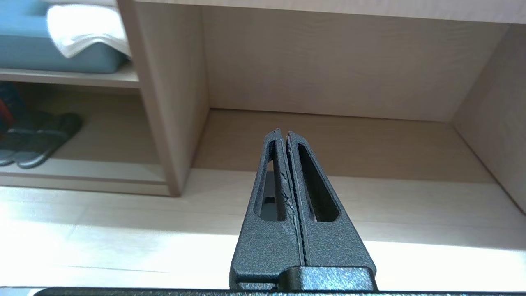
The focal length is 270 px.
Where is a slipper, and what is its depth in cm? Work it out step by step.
Location: (59, 128)
Edge pixels: (18, 166), (75, 114)
Apparent size = sqrt((75 - 18)**2 + (166 - 114)**2) = 77 px
Physical size ~ 26.4 cm
Distance = focal length * physical size / apparent size = 270 * 26.4 / 77 = 92.6 cm
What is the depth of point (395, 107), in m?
1.217
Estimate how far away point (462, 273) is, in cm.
73.4
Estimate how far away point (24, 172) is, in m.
0.846
